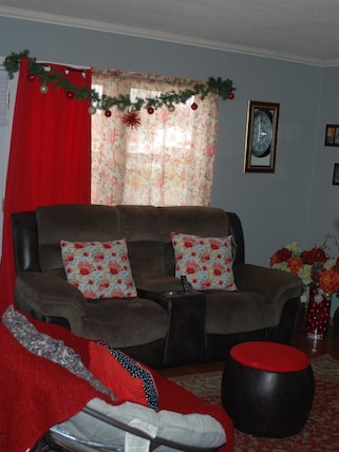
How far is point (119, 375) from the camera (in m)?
2.20
